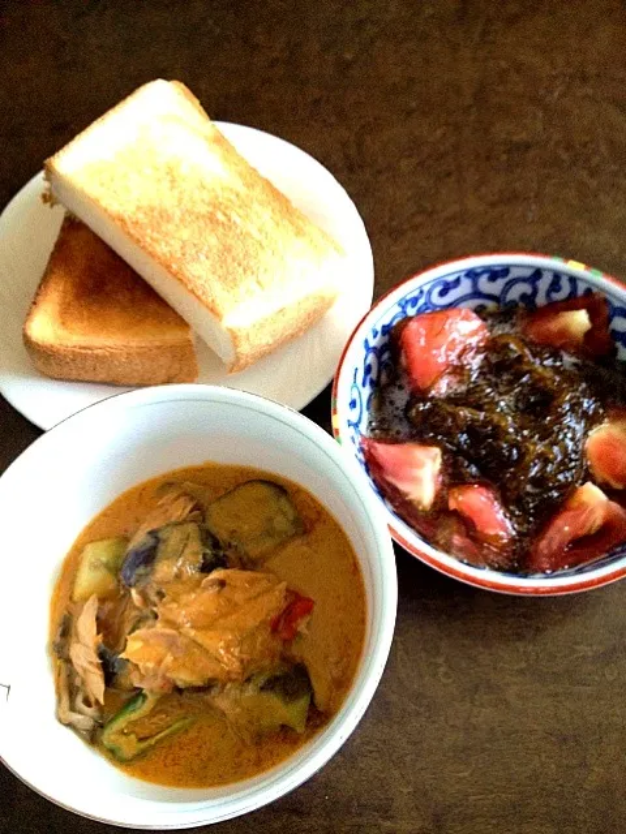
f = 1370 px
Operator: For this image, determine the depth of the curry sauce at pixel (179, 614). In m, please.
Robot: 0.466 m
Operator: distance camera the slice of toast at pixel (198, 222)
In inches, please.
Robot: 23.5 in
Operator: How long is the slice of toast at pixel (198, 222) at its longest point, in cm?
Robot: 12.9 cm
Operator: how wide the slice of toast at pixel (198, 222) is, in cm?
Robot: 6.7 cm
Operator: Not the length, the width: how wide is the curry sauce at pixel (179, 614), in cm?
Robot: 11.3 cm
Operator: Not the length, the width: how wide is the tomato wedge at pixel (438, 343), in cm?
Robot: 2.4 cm
